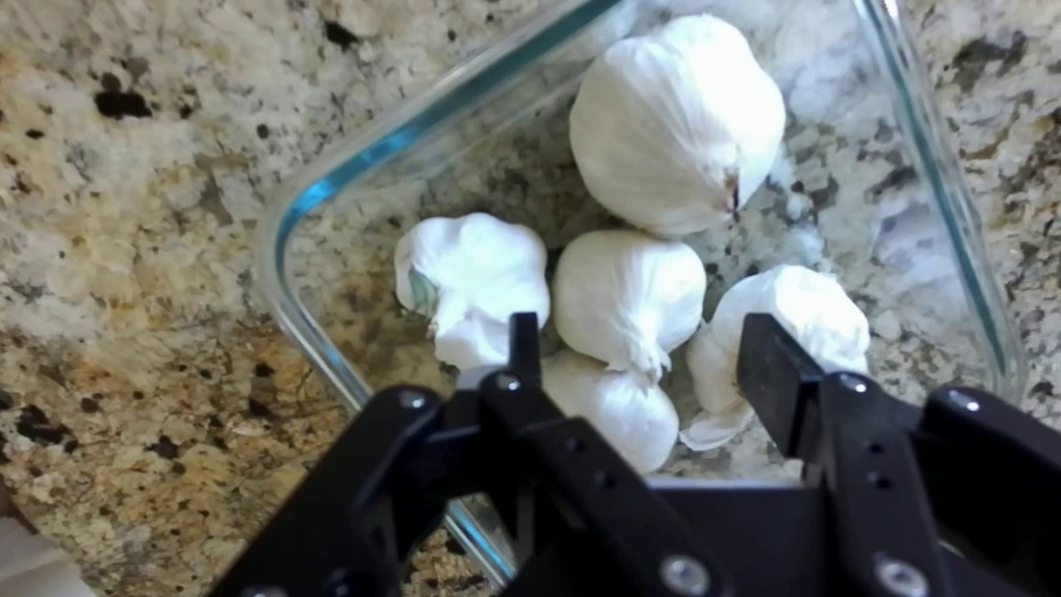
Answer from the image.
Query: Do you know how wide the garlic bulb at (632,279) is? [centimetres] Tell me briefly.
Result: Edge to edge, the garlic bulb at (632,279) spans 4.8 centimeters.
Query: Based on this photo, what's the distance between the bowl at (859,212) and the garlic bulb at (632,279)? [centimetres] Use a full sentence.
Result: The garlic bulb at (632,279) lies at a distance from the bowl at (859,212) of about 9.2 centimeters.
